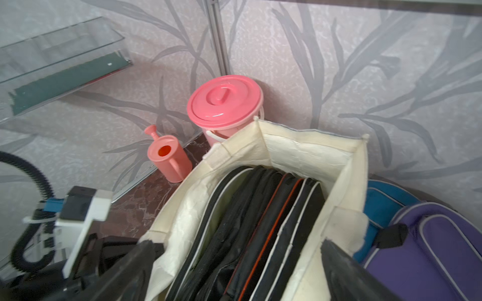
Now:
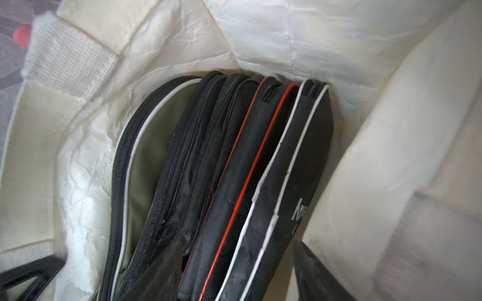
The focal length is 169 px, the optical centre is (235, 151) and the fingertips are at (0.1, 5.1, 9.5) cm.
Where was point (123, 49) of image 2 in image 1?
[233, 154]
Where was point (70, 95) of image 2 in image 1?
[210, 166]
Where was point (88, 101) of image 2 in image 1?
[213, 170]
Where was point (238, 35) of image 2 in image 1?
[275, 154]
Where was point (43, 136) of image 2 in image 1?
[189, 180]
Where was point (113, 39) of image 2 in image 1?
[232, 150]
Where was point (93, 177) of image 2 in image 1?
[195, 205]
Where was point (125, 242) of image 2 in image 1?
[199, 248]
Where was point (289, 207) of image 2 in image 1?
[298, 240]
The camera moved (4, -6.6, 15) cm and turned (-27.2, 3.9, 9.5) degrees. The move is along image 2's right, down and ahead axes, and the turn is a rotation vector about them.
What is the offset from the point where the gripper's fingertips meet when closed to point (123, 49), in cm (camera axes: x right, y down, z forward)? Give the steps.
Match in image 1: (233, 154)
Lens distortion: small
Corrected for the turn = (233, 154) rotated by (27.2, -3.9, -9.5) degrees = (214, 70)
Parallax in x = 214 - 123 = 91 px
Pixels from centre = 214 - 235 = -21 px
Depth = (focal length * move right - pixels from centre * move ahead) / parallax = (169 * 4 - (-21) * 15) / 91 = (676 - (-315)) / 91 = 991 / 91 = 10.9 cm
Right of the camera ≈ -7.2 cm
Down from the camera ≈ -6.1 cm
From the fingertips = (right, down, depth) - fingertips = (-7.2, -6.1, 10.9) - (0.1, 5.1, 9.5) = (-7.3, -11.2, 1.4) cm
Between the fingers? no
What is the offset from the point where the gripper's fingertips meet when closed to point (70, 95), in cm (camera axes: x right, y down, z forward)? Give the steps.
Match in image 1: (210, 166)
Lens distortion: small
Corrected for the turn = (210, 166) rotated by (27.2, -3.9, -9.5) degrees = (192, 88)
Parallax in x = 192 - 70 = 122 px
Pixels from centre = 192 - 235 = -43 px
Depth = (focal length * move right - pixels from centre * move ahead) / parallax = (169 * 4 - (-43) * 15) / 122 = (676 - (-645)) / 122 = 1321 / 122 = 10.8 cm
Right of the camera ≈ -10.6 cm
Down from the camera ≈ -3.3 cm
From the fingertips = (right, down, depth) - fingertips = (-10.6, -3.3, 10.8) - (0.1, 5.1, 9.5) = (-10.7, -8.4, 1.3) cm
Between the fingers? no
